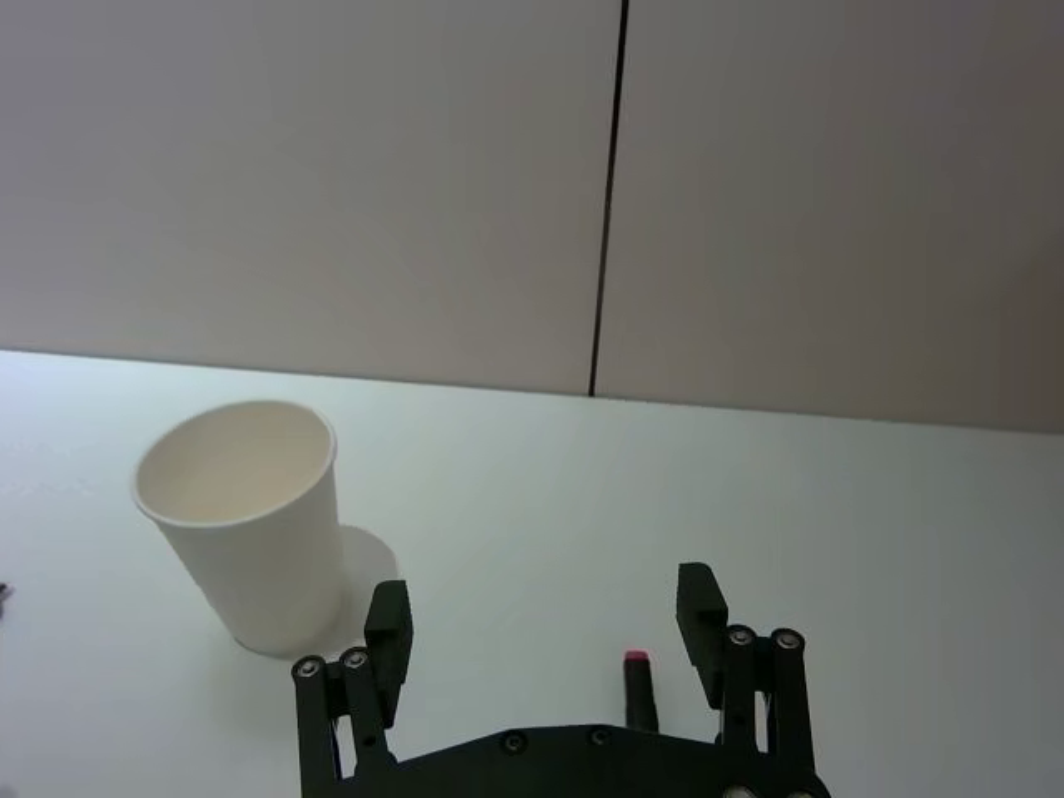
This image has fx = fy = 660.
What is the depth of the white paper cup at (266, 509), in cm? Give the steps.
True size ≈ 12.8 cm
Endpoints: (197, 415), (338, 608)
Size in the image = √((338 − 197)² + (608 − 415)²) = 239 px
Distance from the camera = focal length × true size / size in the image = 660 × 12.8 / 239 = 35.3 cm
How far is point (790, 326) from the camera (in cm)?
45.8
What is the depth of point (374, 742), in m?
0.135
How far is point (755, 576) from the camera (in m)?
0.406
